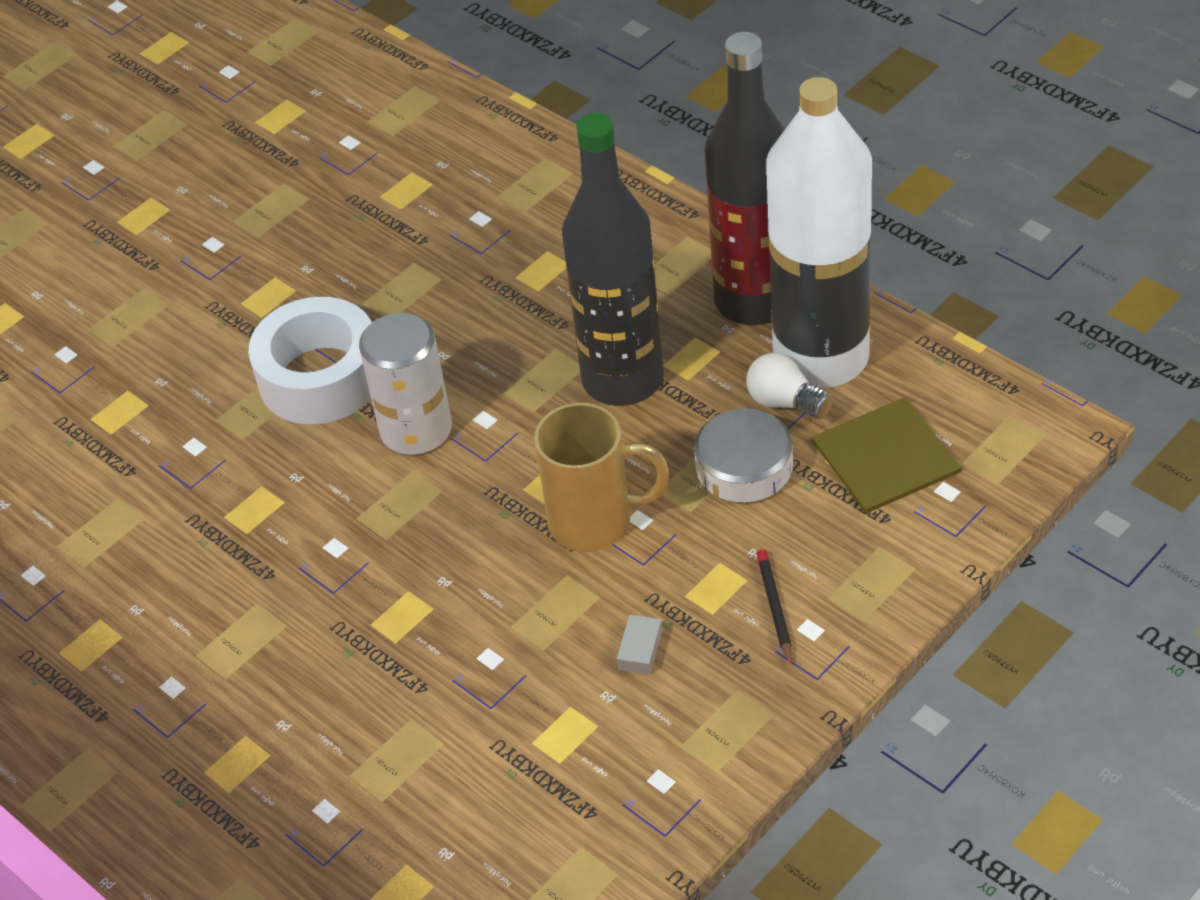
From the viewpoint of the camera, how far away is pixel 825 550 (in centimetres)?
188.1

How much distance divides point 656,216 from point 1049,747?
82.0 cm

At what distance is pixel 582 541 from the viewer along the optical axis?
189.1 centimetres

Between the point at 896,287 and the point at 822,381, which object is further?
the point at 896,287

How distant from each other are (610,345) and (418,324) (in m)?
0.169

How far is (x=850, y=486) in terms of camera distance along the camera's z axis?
191.6 centimetres

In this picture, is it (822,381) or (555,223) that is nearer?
(822,381)

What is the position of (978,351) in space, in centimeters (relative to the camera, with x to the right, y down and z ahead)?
(34.4, -8.9, 201.5)

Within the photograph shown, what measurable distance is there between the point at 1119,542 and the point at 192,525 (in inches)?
49.45

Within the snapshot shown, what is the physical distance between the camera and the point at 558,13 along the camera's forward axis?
348.7 centimetres

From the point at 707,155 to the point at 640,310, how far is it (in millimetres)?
149

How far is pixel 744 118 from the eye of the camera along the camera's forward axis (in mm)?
1897

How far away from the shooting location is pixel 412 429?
1959 mm

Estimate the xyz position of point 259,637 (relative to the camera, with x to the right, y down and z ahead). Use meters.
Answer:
(-0.287, 0.158, 1.870)

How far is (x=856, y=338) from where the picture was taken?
1.969m

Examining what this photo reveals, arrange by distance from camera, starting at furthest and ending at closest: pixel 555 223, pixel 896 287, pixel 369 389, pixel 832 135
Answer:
1. pixel 896 287
2. pixel 555 223
3. pixel 369 389
4. pixel 832 135

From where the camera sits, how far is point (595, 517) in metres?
1.868
